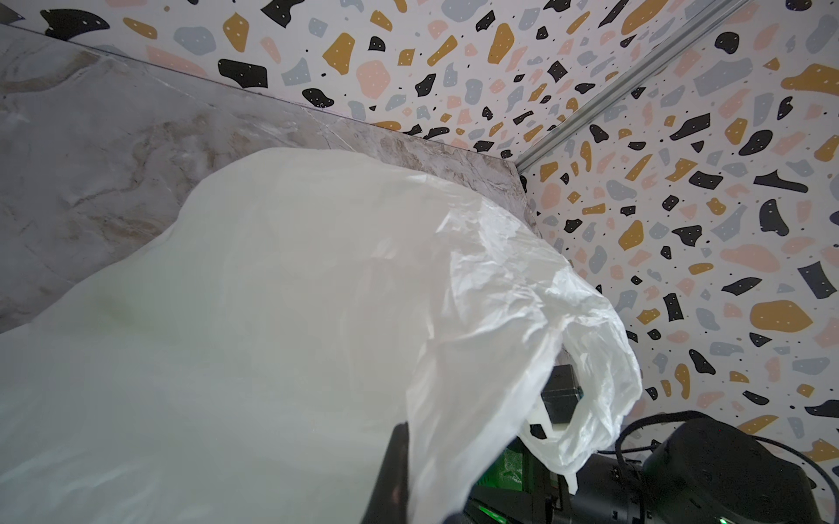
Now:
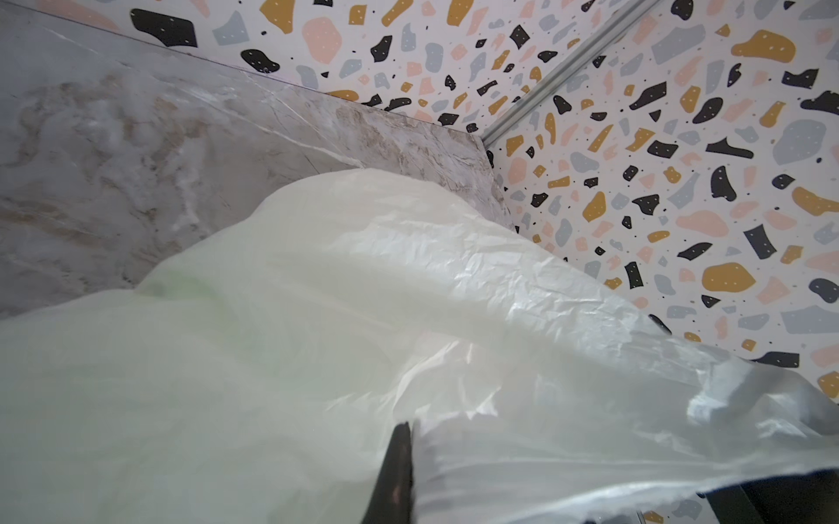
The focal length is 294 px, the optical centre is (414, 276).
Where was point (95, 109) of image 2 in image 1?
[187, 143]
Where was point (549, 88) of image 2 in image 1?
[586, 118]
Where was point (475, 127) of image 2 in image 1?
[509, 153]
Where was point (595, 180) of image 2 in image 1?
[632, 208]
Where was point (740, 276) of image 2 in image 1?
[794, 315]
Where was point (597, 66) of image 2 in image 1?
[635, 97]
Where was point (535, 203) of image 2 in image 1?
[568, 229]
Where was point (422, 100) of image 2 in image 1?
[459, 129]
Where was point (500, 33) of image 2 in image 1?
[538, 68]
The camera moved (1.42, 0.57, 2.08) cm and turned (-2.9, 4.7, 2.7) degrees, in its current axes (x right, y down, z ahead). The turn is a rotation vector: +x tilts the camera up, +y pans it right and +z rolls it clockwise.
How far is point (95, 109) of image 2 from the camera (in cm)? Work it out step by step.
Match in image 1: (187, 143)
Lens distortion: small, but non-square pixels can throw off triangulation
Depth ≈ 27.1 cm
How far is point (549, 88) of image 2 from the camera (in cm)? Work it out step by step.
Match in image 1: (586, 118)
Lens distortion: small, but non-square pixels can throw off triangulation
Depth ≈ 67.2 cm
